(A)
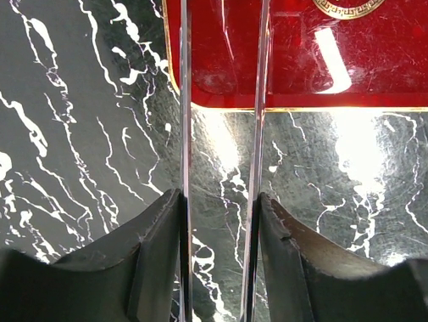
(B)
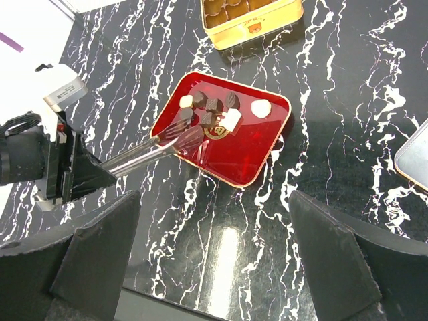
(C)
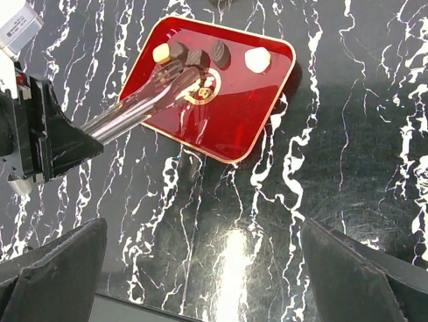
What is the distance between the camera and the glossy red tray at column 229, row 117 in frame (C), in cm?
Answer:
45.8
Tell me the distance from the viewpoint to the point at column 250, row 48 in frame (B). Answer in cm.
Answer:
50.7
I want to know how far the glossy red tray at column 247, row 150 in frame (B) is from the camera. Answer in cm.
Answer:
44.2
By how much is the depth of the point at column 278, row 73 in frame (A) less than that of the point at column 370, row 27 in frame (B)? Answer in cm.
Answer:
18.9
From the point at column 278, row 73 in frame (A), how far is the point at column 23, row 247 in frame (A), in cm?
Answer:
30.8
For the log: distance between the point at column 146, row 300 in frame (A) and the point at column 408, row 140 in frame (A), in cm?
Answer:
22.6
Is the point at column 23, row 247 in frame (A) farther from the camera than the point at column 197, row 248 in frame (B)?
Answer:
No
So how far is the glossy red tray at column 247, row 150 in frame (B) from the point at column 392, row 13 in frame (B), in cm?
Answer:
31.9
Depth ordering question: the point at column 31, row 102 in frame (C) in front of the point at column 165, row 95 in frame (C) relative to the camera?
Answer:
Yes
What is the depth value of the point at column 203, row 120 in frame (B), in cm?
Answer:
47.6
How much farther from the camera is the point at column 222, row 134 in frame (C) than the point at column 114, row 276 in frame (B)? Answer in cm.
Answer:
34.5
